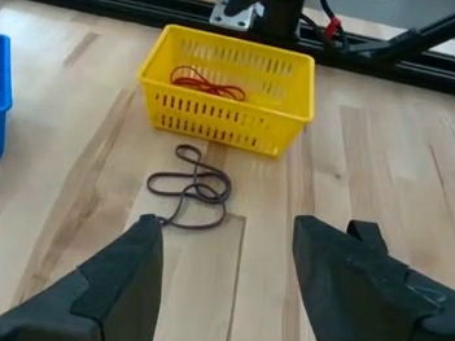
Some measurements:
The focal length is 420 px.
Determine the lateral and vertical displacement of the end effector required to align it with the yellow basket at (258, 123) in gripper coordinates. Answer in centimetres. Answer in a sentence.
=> The in-plane displacement from the gripper axis to the yellow basket at (258, 123) amounts to 5 cm to the right and 4 cm down.
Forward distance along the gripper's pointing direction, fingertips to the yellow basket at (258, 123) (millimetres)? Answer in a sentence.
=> Along the tool axis, the yellow basket at (258, 123) sits beyond the tool tip by 249 mm.
